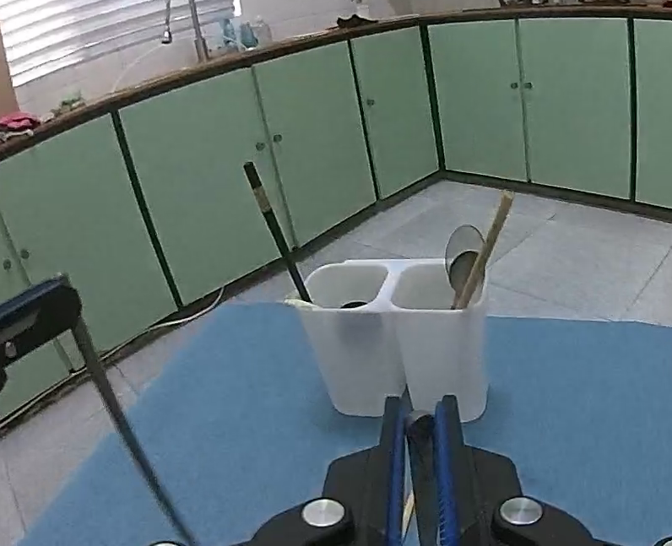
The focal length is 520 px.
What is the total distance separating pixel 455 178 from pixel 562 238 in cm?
81.0

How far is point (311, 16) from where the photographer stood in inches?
91.57

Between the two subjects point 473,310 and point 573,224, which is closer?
point 473,310

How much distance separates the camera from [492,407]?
1.420ft

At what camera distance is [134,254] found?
1.560m

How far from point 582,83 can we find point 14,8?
215.5cm

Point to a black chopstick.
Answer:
[276, 235]

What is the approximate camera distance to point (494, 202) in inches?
82.04

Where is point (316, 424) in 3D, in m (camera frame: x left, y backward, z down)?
(0.021, -0.467, 0.140)

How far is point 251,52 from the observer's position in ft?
5.412

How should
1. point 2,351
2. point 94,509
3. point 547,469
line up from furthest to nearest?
point 94,509
point 547,469
point 2,351

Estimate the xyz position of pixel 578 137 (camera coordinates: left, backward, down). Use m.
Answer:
(-0.907, -1.767, -0.525)

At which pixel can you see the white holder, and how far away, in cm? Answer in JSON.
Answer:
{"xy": [359, 370], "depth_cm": 43.0}

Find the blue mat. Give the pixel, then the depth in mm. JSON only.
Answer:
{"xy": [588, 421], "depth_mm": 387}

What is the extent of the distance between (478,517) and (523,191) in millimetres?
2214

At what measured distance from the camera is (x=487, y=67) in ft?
6.378

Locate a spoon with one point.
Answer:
(465, 247)

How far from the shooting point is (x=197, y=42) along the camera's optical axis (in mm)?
1882

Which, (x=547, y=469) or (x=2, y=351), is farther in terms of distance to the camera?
(x=547, y=469)

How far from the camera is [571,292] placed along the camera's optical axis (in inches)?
55.05

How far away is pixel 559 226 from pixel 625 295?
1.686 ft
